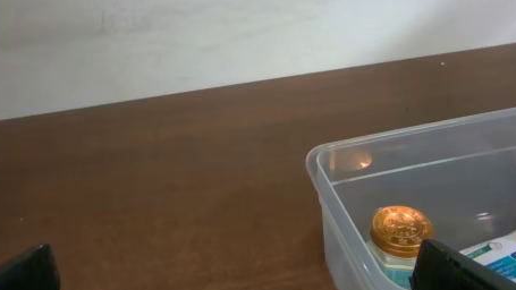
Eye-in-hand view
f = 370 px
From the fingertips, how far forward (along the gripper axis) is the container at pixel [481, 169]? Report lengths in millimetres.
Approximately 173 mm.
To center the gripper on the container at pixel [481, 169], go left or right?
Right.
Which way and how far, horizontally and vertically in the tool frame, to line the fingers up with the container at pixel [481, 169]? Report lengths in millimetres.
189 mm right, 80 mm down.
